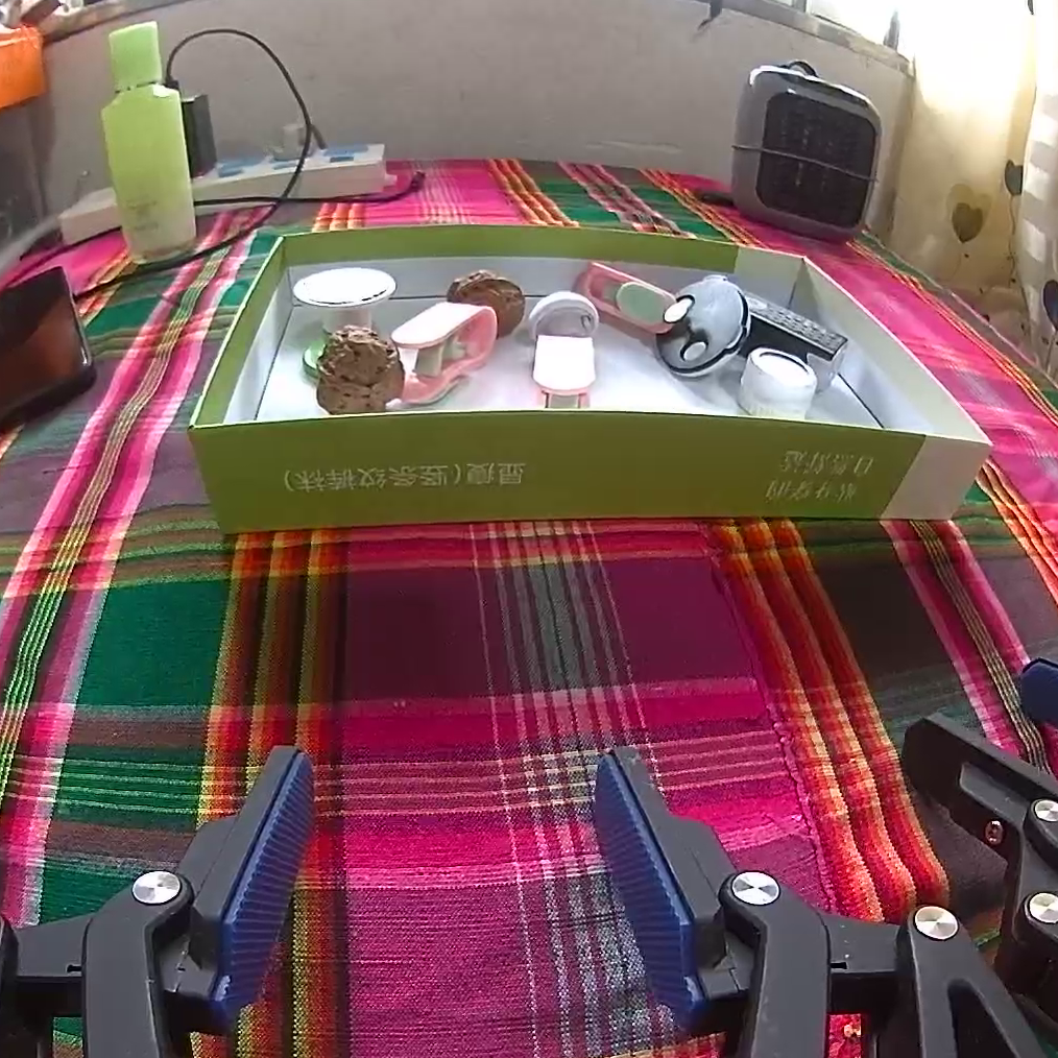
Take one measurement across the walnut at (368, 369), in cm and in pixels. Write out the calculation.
Real size ≈ 2.6 cm
Edges: (317, 369), (404, 369)
Size in the image = 404 − 317 = 87 px
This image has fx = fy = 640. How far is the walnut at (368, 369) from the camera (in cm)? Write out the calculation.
Depth = focal length × real size / size in the image = 640 × 2.6 / 87 = 19.1 cm
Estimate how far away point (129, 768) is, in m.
0.12
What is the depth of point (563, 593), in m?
0.16
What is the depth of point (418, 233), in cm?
23.4
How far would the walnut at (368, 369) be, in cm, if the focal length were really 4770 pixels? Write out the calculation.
Depth = focal length × real size / size in the image = 4770 × 2.6 / 87 = 142.6 cm
